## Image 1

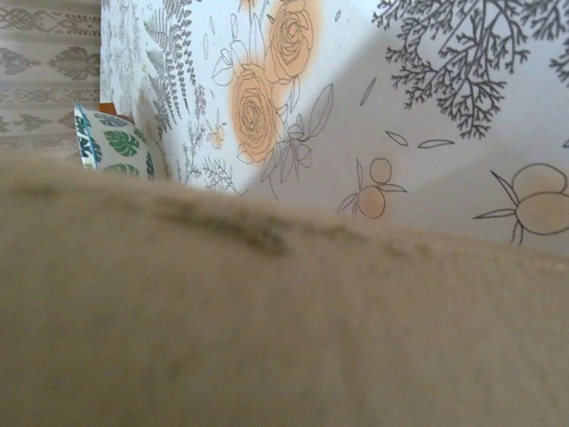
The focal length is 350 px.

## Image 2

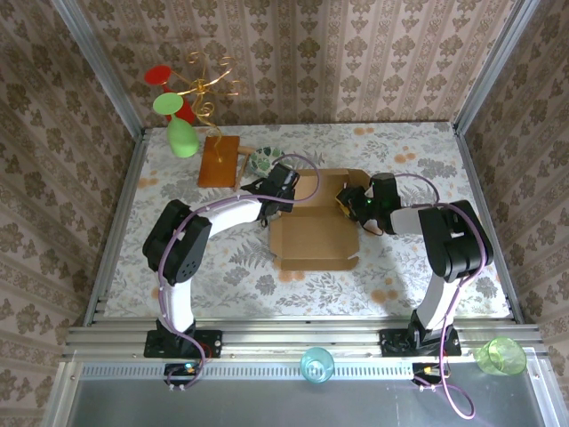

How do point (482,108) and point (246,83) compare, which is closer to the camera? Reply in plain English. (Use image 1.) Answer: That would be point (482,108).
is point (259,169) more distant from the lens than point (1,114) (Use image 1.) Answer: No
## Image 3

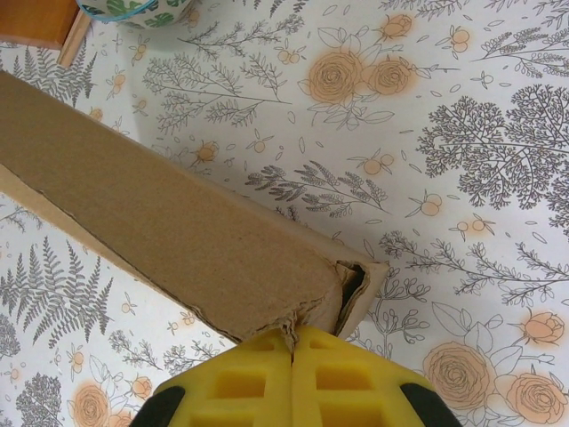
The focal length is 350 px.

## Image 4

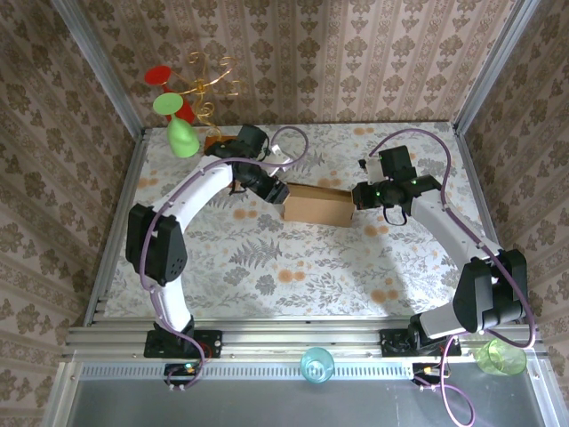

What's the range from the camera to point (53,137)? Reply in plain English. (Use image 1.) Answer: Approximately 60.7 cm.
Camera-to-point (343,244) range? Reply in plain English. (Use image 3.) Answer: Around 24.3 cm.
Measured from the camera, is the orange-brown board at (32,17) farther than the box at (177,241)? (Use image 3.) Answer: Yes
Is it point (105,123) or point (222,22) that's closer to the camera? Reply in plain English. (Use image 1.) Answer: The closer one is point (222,22).
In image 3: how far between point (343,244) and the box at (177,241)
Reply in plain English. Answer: They're about 15.9 cm apart.
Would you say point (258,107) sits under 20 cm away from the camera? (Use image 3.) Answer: No
